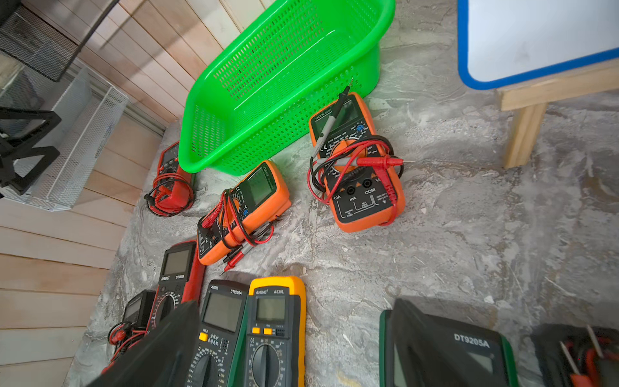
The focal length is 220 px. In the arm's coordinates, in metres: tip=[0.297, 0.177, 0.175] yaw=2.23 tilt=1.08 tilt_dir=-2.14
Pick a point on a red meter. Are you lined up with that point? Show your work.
Red meter: pixel (181, 276)
Where the gripper would land if it went straight down: (378, 320)
Offset right in the image ≈ -0.303 m
Offset up in the image ≈ 0.059 m
Image right, in the arm's axes = (cos(yaw), sin(yaw)) = (cos(2.23), sin(2.23)) = (-0.612, 0.790)
Image up, in the arm's axes = (-sin(yaw), cos(yaw)) = (-0.790, -0.612)
Move = offset right × image right + offset up × image up = -0.303 × (-0.612, 0.790) + 0.059 × (-0.790, -0.612) = (0.139, -0.275) m
Target = tip + move = (0.297, 0.177) + (0.139, -0.275) = (0.436, -0.098) m
Length of the move = √(0.139² + (-0.275)²) = 0.308 m
Lined up (within 0.02 m)? 0.308 ≥ 0.02, so no
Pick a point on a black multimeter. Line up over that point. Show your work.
Black multimeter: pixel (220, 339)
Where the gripper would land if it went straight down: (378, 320)
Offset right in the image ≈ -0.198 m
Offset up in the image ≈ -0.020 m
Image right, in the arm's axes = (cos(yaw), sin(yaw)) = (cos(2.23), sin(2.23)) = (-0.612, 0.790)
Image up, in the arm's axes = (-sin(yaw), cos(yaw)) = (-0.790, -0.612)
Move = offset right × image right + offset up × image up = -0.198 × (-0.612, 0.790) + (-0.020) × (-0.790, -0.612) = (0.137, -0.144) m
Target = tip + move = (0.297, 0.177) + (0.137, -0.144) = (0.434, 0.033) m
Length of the move = √(0.137² + (-0.144)²) = 0.199 m
Already lined up (within 0.02 m)? 0.199 ≥ 0.02, so no
